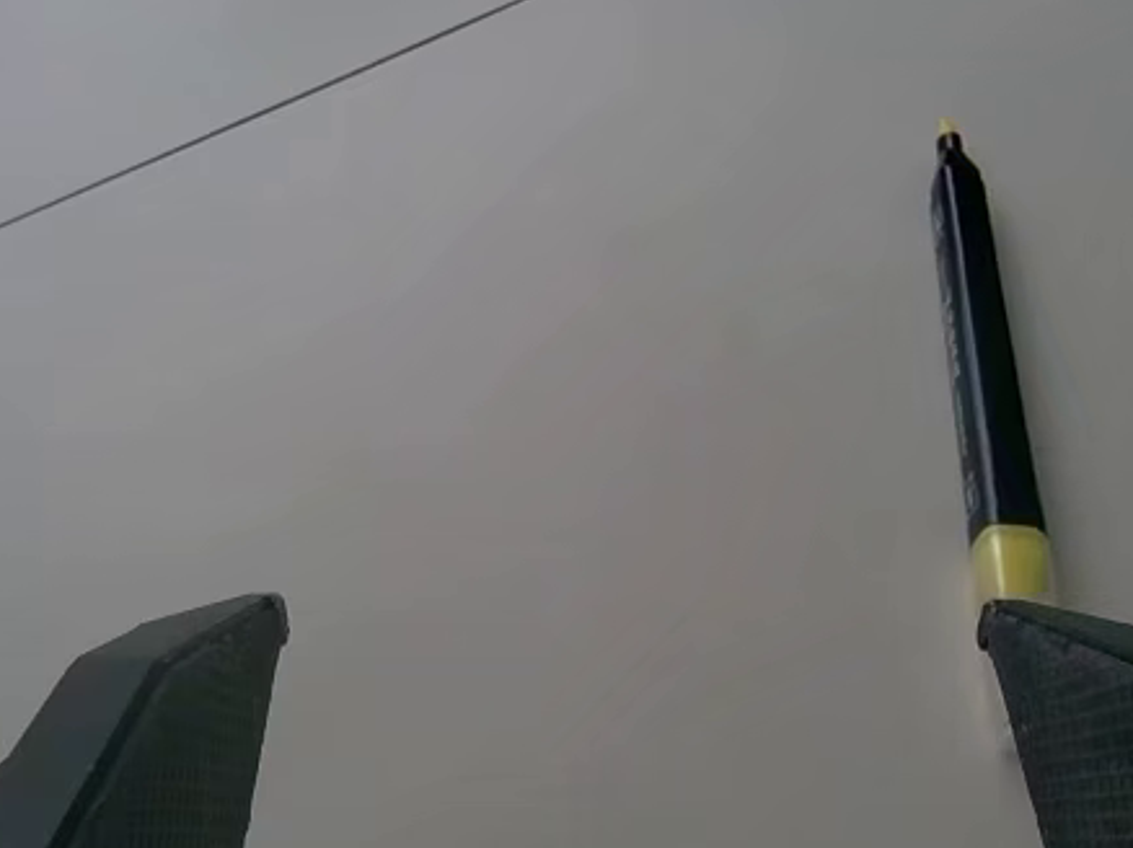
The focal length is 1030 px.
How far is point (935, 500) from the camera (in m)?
0.181
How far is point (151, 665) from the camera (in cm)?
7.4
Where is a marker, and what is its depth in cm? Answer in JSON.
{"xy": [997, 466], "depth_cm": 17.9}
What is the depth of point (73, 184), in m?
0.235
